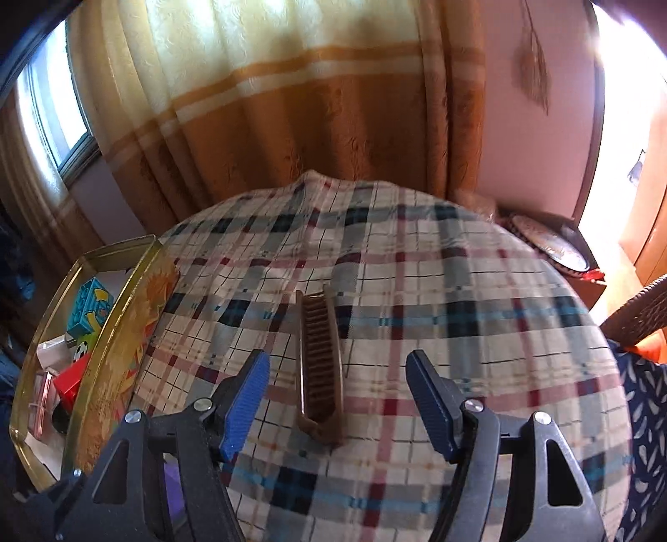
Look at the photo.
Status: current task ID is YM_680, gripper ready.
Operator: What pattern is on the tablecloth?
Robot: The tablecloth has a plaid pattern.
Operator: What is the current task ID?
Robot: It is YM_680.
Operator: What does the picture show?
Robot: A two-fingered gripper is over a cloth-covered table with a brown comb on it, a gold tray of small items to the left and curtains behind.
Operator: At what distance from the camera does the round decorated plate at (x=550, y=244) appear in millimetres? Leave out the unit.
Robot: 453
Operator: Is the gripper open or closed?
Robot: Open
